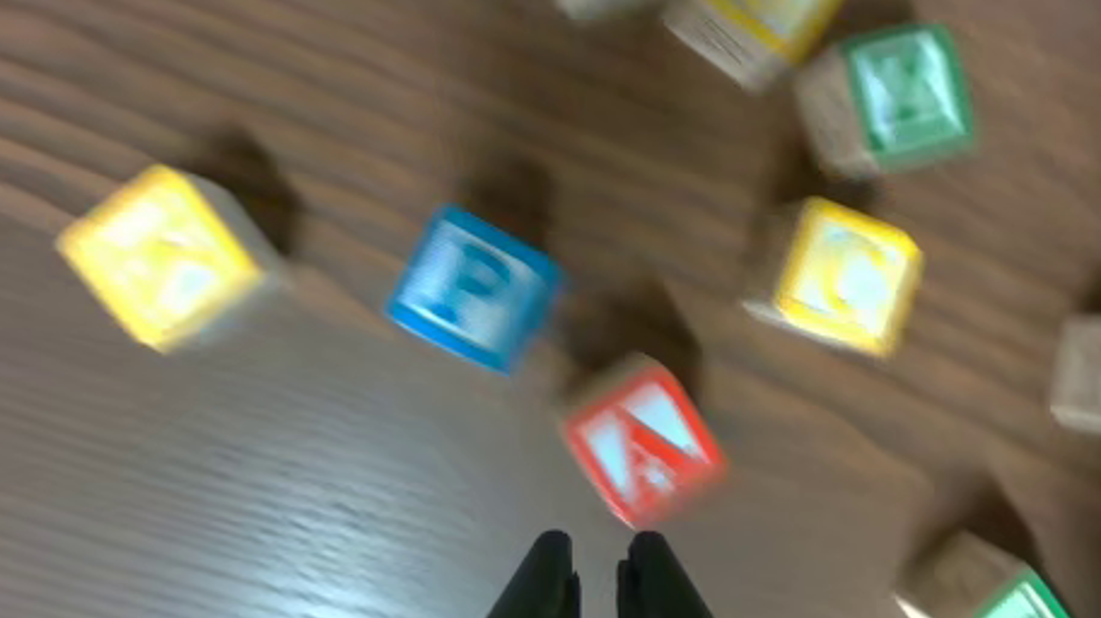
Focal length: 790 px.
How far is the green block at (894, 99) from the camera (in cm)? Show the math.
True size ≈ 4.3 cm
Edge pixels: (799, 123), (963, 82)
Size in pixels = √((963 − 799)² + (123 − 82)²) = 169 px
Distance = focal length × true size / size in pixels = 790 × 4.3 / 169 = 20.1 cm
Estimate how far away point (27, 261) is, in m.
0.201
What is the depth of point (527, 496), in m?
0.217
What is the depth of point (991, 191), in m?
0.232
